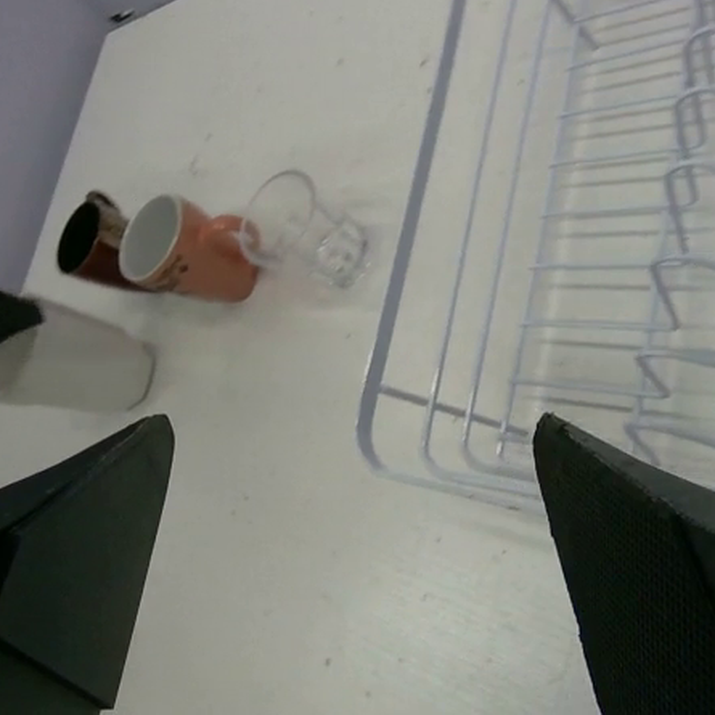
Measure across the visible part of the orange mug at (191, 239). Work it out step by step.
True size ≈ 6.3 cm
Endpoints: (182, 295), (197, 208)
Size in the image = √((197 − 182)² + (295 − 208)²) = 88 px
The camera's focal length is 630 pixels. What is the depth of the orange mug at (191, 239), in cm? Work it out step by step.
Depth = focal length × true size ÷ size in the image = 630 × 6.3 ÷ 88 = 45.1 cm
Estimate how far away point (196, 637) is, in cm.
43.1
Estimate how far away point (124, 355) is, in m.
0.526
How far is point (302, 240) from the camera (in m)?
0.434
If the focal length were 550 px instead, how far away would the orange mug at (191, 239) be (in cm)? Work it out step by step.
Depth = focal length × true size ÷ size in the image = 550 × 6.3 ÷ 88 = 39.4 cm
